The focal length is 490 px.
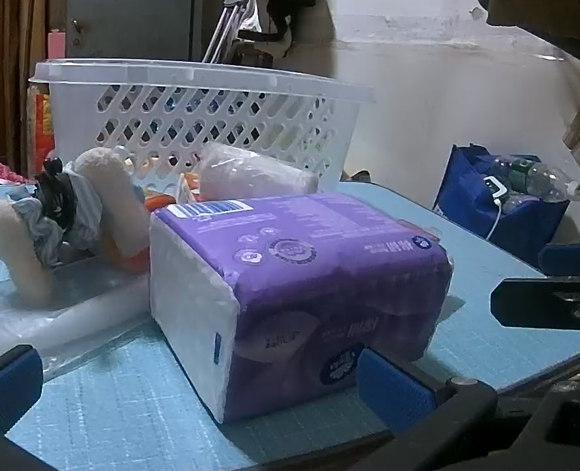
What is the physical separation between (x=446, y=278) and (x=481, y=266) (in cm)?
19.7

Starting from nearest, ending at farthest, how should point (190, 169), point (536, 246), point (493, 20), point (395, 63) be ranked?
point (190, 169) < point (493, 20) < point (536, 246) < point (395, 63)

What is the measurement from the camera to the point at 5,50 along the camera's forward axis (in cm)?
204.0

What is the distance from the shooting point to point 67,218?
0.822 ft

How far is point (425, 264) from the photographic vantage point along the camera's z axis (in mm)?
226

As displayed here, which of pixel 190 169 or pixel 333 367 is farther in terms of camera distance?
pixel 190 169

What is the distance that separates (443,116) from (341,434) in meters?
1.01

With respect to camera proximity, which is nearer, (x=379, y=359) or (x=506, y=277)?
(x=379, y=359)

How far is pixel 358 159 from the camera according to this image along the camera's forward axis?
139.9cm

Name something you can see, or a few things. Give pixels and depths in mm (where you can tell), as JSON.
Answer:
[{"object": "purple tissue pack", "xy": [297, 292], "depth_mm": 182}, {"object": "plush toy", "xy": [62, 220], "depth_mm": 250}, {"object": "white perforated basket", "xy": [199, 116], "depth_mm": 359}, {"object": "clear plastic bag", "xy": [56, 318]}]

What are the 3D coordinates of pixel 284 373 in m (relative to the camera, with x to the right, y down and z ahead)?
(-0.001, 0.056, 0.195)

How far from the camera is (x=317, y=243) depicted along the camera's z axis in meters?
0.20

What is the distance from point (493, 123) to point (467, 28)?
22.7 centimetres

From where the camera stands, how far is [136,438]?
7.07 inches

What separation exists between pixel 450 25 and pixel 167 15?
6.972 ft

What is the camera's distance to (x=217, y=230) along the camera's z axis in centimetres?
20.4

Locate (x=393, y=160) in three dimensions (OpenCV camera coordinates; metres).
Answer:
(0.278, -0.196, 1.266)

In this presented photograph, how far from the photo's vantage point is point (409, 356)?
0.25m
